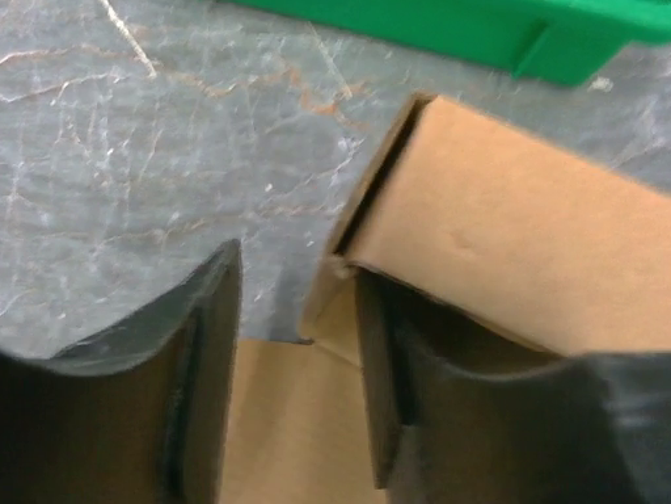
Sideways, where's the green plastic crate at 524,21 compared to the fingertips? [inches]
3.6 inches right
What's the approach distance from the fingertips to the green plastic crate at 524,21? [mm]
100 millimetres
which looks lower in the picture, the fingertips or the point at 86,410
the point at 86,410
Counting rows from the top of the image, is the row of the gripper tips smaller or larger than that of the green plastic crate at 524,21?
larger
